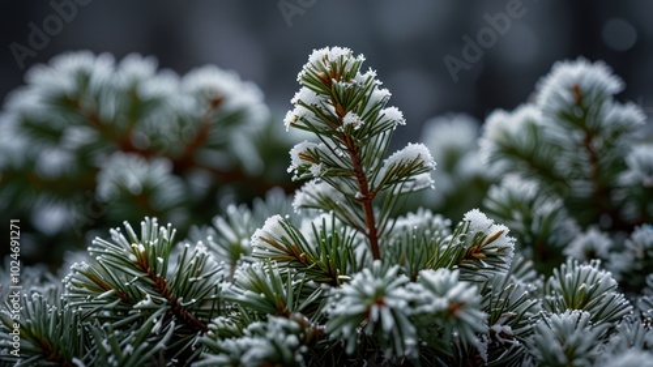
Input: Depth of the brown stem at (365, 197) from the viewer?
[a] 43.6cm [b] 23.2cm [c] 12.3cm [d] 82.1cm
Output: a
